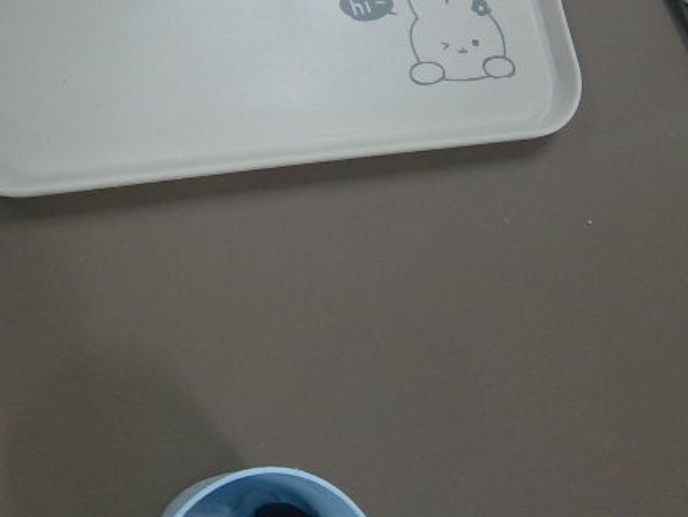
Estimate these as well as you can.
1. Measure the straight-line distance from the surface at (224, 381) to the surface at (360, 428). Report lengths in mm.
63 millimetres.
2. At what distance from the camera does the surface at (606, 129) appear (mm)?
398 millimetres.
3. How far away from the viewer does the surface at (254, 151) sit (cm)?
32.8 centimetres.
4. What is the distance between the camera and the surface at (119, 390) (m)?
0.290 metres.
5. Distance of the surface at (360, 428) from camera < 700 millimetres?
Yes.
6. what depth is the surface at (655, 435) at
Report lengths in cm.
37.0 centimetres.
